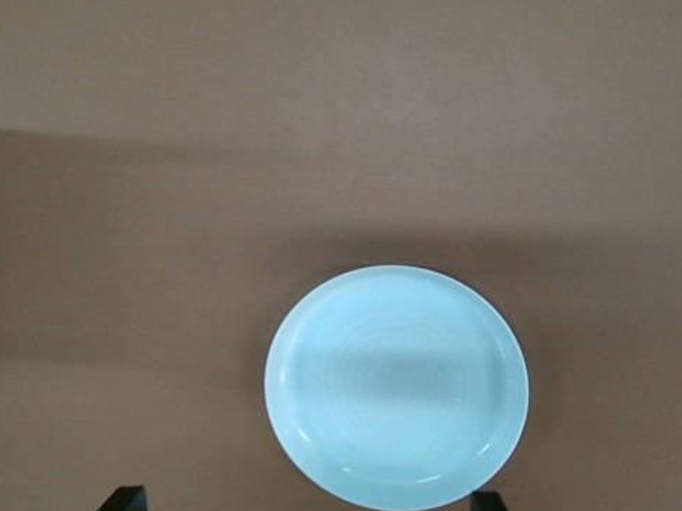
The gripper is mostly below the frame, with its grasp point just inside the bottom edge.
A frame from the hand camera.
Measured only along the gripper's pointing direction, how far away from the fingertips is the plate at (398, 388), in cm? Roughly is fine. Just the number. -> 24
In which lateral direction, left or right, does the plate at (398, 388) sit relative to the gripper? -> right
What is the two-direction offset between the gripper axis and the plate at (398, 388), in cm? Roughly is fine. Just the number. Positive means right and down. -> 5, 3
